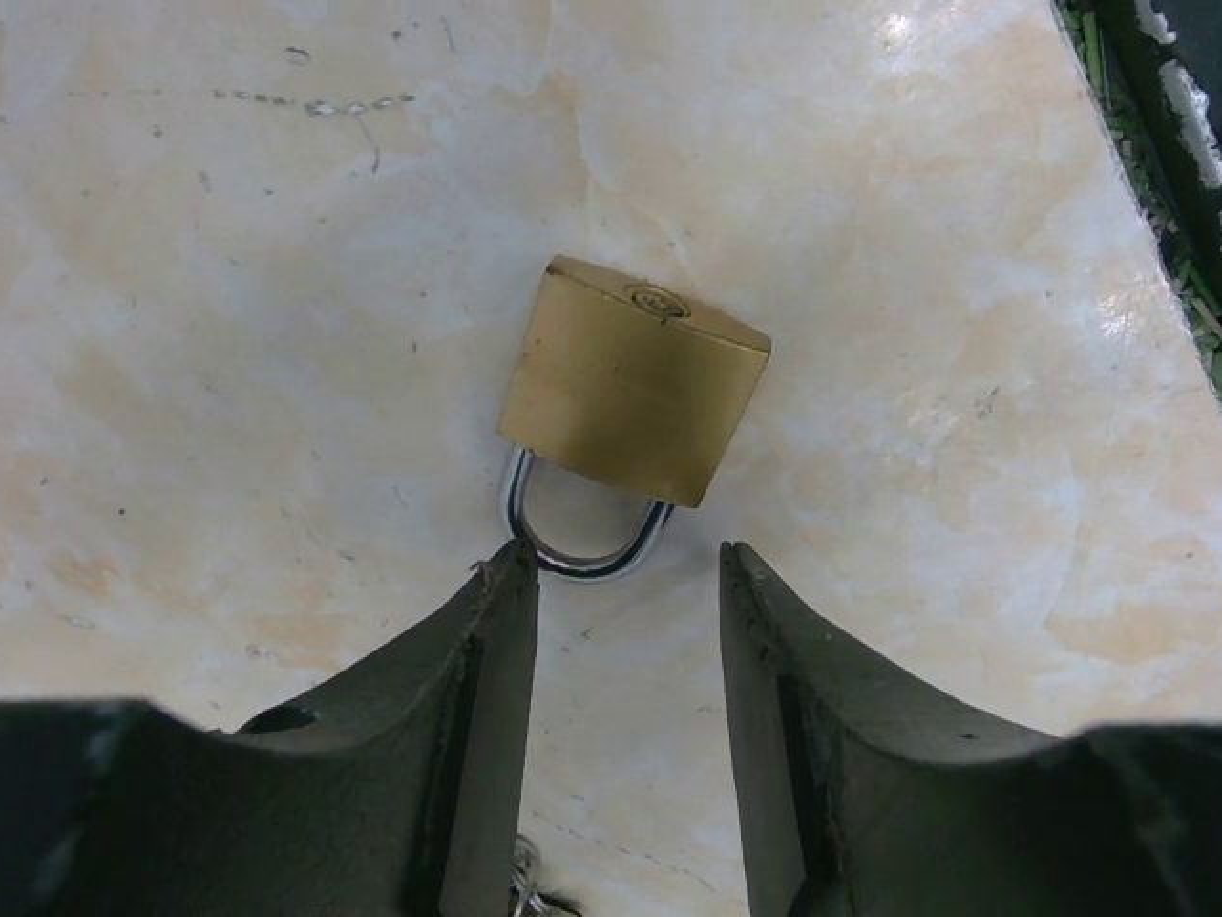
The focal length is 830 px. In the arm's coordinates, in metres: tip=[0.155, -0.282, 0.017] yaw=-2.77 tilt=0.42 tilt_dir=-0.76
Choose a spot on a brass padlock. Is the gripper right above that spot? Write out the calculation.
Brass padlock: at (640, 367)
Spot straight below the gripper: (636, 542)
Gap right in the picture ≈ 0.003 m
Gap up in the picture ≈ 0.041 m
Picture right, in the arm's axes = (cos(yaw), sin(yaw)) = (cos(-2.77), sin(-2.77)) = (-0.932, -0.363)
Picture up, in the arm's axes = (-sin(yaw), cos(yaw)) = (0.363, -0.932)
Move = gap right · picture right + gap up · picture up = 0.003 · (-0.932, -0.363) + 0.041 · (0.363, -0.932) = (0.012, -0.039) m
New position = tip + move = (0.155, -0.282) + (0.012, -0.039) = (0.167, -0.321) m
Distance to move = √(0.012² + (-0.039)²) = 0.041 m
Lined up (within 0.02 m)? 0.041 ≥ 0.02, so no
